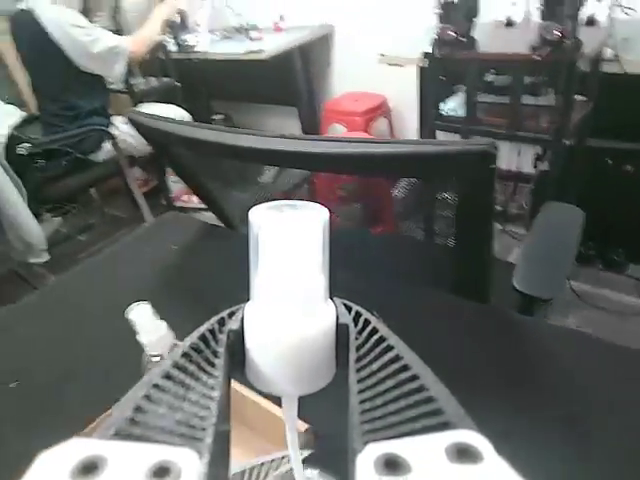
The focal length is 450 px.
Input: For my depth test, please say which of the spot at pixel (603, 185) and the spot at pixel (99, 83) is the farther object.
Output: the spot at pixel (99, 83)
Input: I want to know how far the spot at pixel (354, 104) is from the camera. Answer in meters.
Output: ~1.98m
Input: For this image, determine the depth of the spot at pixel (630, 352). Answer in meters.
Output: ~0.42m
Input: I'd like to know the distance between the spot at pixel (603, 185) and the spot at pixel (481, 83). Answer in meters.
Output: ~0.58m
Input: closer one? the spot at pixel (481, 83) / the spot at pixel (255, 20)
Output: the spot at pixel (481, 83)
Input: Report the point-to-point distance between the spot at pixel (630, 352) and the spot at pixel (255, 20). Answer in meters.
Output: ~2.19m
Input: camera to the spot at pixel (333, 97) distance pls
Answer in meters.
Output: ~2.19m
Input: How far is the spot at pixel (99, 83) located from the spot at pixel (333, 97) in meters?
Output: ~1.02m
